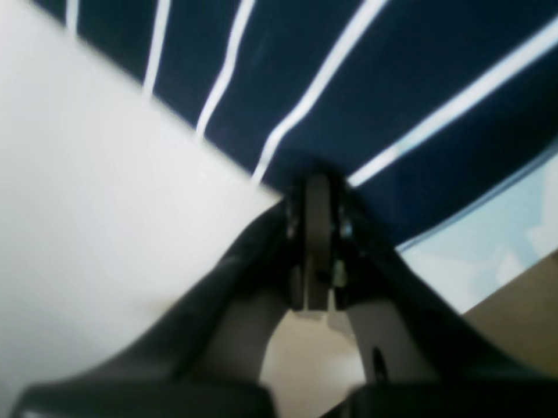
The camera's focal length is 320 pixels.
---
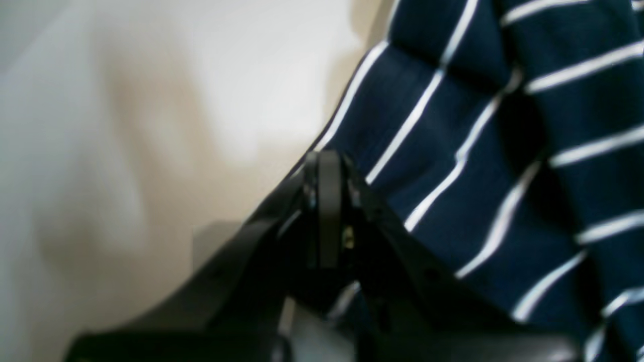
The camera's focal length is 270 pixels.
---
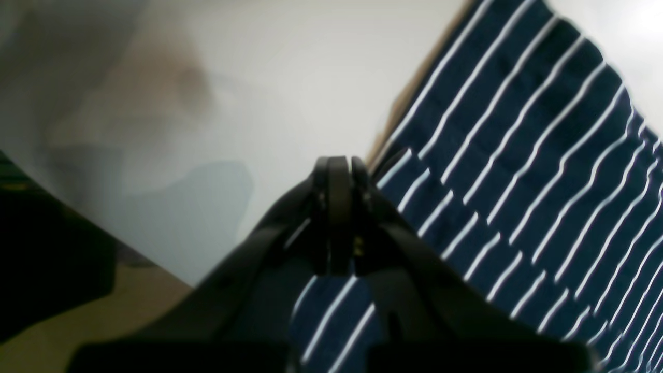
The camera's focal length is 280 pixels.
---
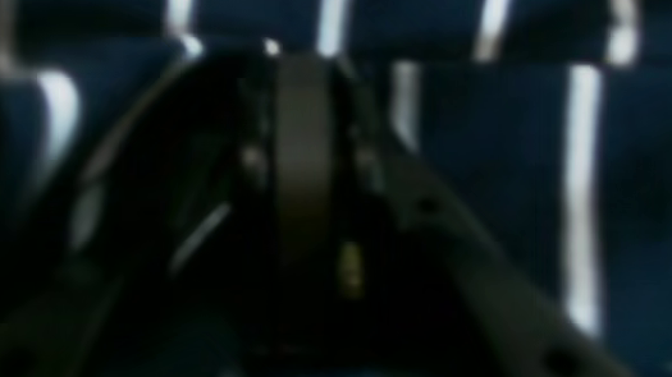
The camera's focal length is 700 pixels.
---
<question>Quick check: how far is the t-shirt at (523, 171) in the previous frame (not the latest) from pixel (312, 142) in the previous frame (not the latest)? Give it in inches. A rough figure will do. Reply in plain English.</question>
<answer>Between the t-shirt at (523, 171) in the previous frame (not the latest) and pixel (312, 142) in the previous frame (not the latest), the distance is 7 inches.</answer>
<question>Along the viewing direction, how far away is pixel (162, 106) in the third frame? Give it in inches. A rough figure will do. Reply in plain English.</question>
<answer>The range from the camera to pixel (162, 106) in the third frame is 8 inches.</answer>
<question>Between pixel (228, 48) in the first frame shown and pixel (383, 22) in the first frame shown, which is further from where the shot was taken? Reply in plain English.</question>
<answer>Between pixel (383, 22) in the first frame shown and pixel (228, 48) in the first frame shown, the greater distance from the camera belongs to pixel (228, 48) in the first frame shown.</answer>
